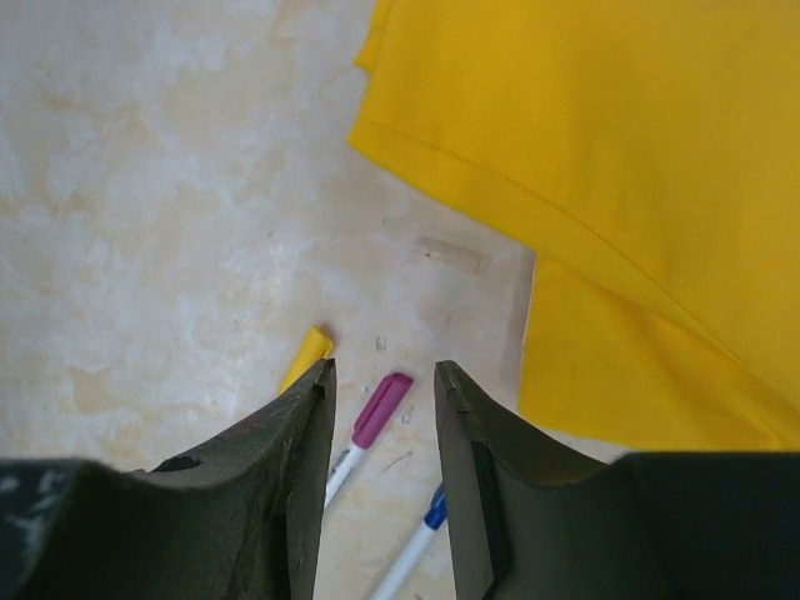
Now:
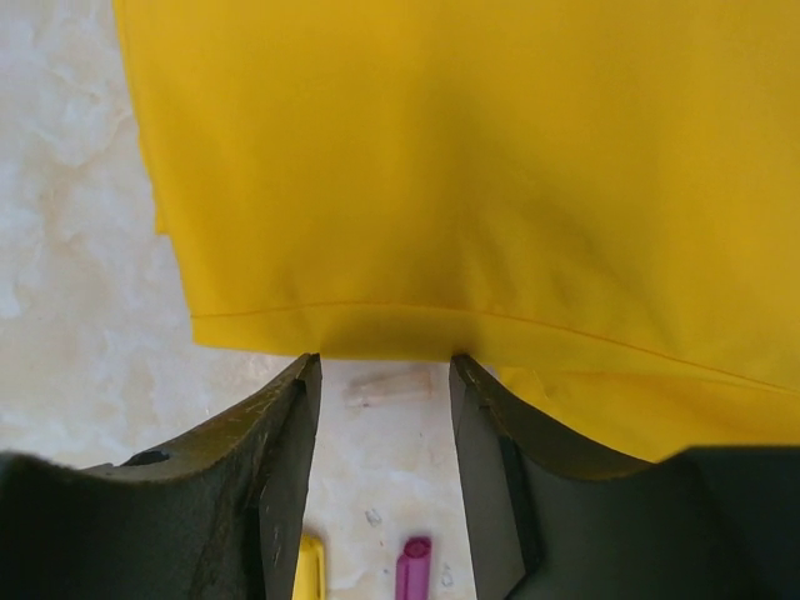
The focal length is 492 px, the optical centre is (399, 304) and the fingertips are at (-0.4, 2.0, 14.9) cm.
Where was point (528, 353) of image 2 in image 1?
[568, 253]
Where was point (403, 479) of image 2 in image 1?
[418, 326]
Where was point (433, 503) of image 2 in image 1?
[429, 355]
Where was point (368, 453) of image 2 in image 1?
[405, 294]
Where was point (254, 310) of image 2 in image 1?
[409, 134]
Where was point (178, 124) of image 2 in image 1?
out of view
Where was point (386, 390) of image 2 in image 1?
[446, 252]
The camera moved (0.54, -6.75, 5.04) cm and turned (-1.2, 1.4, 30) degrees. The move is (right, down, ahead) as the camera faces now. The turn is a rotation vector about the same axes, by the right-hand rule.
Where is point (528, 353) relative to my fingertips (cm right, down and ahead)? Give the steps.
Same point in image 1: (568, 253)
Lens distortion: small
Without the rotation = (568, 253) rotated by (1.2, -1.4, -30) degrees = (505, 169)
Parallax in y = 169 - 353 = -184 px
Pixels from centre = 169 - 304 = -135 px
Depth = (focal length * move down - pixels from centre * move ahead) / parallax = (492 * (-6.75) - (-135) * 5.04) / (-184) = (-3321 - (-680.4)) / (-184) = -2640.6 / (-184) = 14.4 cm
Right of the camera = (x - centre x) * depth / focal length = (528 - 399) * 14.4 / 492 = 3.8 cm
Down from the camera = (y - centre y) * depth / focal length = (353 - 304) * 14.4 / 492 = 1.4 cm
Offset = (right, down, depth) - fingertips = (3.8, 1.4, 14.4) - (-0.4, 2.0, 14.9) = (4.2, -0.6, -0.5) cm
Between the fingers? maybe
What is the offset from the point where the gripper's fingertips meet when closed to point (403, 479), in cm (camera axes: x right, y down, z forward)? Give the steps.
Same point in image 1: (418, 326)
Lens distortion: small
Without the rotation = (418, 326) rotated by (1.2, -1.4, -30) degrees = (412, 307)
Parallax in y = 307 - 479 = -172 px
Pixels from centre = 307 - 304 = 3 px
Depth = (focal length * move down - pixels from centre * move ahead) / parallax = (492 * (-6.75) - 3 * 5.04) / (-172) = (-3321 - 15.12) / (-172) = -3336.12 / (-172) = 19.4 cm
Right of the camera = (x - centre x) * depth / focal length = (403 - 399) * 19.4 / 492 = 0.2 cm
Down from the camera = (y - centre y) * depth / focal length = (479 - 304) * 19.4 / 492 = 6.9 cm
Offset = (right, down, depth) - fingertips = (0.2, 6.9, 19.4) - (-0.4, 2.0, 14.9) = (0.6, 4.9, 4.5) cm
Between the fingers? no
